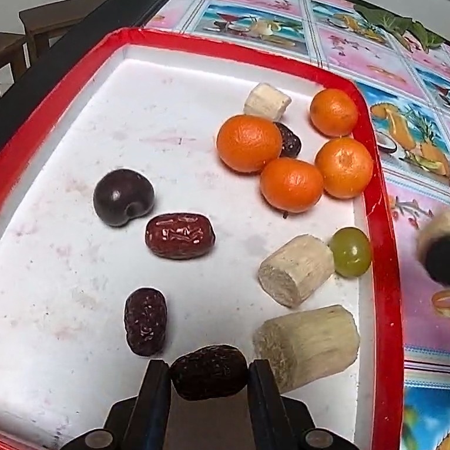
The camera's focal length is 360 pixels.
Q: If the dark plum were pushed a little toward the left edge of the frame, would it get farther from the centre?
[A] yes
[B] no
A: [A] yes
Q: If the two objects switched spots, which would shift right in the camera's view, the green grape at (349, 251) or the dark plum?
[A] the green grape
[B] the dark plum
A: [B] the dark plum
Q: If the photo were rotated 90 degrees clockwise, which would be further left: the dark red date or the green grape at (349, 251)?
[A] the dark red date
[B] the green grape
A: [A] the dark red date
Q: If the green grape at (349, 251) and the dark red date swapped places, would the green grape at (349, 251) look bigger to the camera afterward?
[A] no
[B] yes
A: [B] yes
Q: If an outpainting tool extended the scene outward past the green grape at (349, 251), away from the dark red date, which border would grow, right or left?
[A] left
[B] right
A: [B] right
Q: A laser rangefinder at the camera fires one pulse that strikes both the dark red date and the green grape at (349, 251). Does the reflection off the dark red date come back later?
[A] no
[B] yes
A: [A] no
